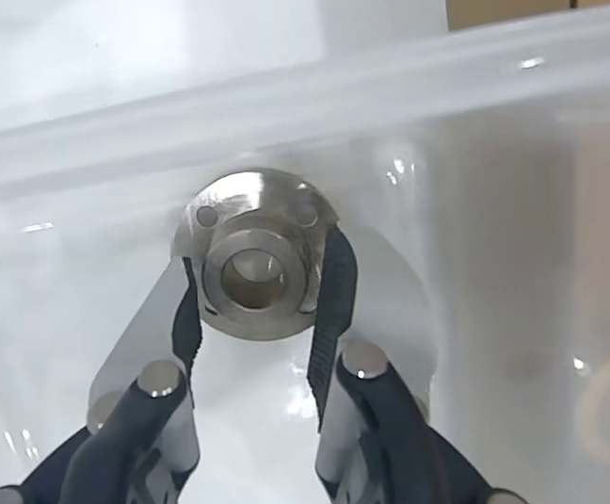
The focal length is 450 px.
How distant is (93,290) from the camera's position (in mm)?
152

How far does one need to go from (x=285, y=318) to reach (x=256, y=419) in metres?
0.060

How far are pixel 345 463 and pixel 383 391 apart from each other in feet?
0.056

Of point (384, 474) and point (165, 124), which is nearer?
point (384, 474)

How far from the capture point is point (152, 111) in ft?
0.427

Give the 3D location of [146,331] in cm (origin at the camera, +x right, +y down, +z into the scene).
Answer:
(-3.5, 1.7, 9.8)

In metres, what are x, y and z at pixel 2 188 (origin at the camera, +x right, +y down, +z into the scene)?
(-0.097, -0.020, 0.138)

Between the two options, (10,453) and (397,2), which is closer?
(397,2)

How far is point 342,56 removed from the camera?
0.124m

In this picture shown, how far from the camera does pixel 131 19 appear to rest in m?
0.120

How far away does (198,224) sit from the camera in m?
0.128

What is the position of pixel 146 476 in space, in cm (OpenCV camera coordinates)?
(-2.6, 3.7, 7.5)

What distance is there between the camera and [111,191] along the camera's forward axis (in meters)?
0.140

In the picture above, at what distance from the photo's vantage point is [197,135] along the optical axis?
132 mm

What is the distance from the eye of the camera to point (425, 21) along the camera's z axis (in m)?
0.122

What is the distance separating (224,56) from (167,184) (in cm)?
4.3

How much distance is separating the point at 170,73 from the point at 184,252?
0.170ft

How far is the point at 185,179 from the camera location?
0.455ft

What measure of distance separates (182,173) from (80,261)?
47mm

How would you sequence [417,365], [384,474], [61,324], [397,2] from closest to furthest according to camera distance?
[384,474], [417,365], [397,2], [61,324]

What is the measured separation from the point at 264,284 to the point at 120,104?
0.223 feet

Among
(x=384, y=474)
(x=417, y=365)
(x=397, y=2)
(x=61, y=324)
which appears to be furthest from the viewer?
(x=61, y=324)

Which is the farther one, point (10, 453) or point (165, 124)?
point (10, 453)
